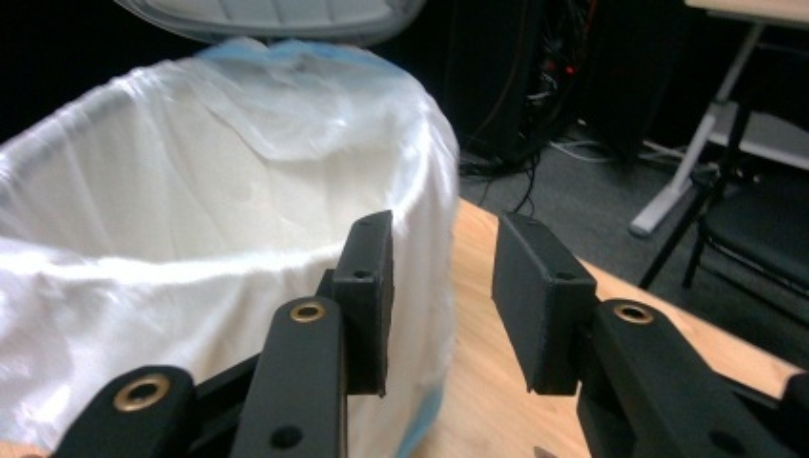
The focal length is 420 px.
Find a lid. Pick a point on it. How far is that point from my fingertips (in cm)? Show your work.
Where the fingertips would meet: at (436, 252), depth ≈ 11.2 cm
Lid: at (344, 21), depth ≈ 26.2 cm
Forward = object depth − fingertip depth = 26.2 − 11.2 = 15.0 cm
Right of the fingertips ≈ -4.7 cm
Down from the fingertips ≈ -13.8 cm
Distance = √(forward² + right² + down²) = √(15.0² + (-4.7)² + (-13.8)²) = 20.9 cm
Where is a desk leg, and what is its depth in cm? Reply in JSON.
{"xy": [649, 216], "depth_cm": 151.1}
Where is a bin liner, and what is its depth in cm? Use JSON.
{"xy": [189, 186], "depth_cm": 28.9}
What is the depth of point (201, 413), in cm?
6.2
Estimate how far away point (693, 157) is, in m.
1.54
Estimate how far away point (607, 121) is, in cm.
174.8
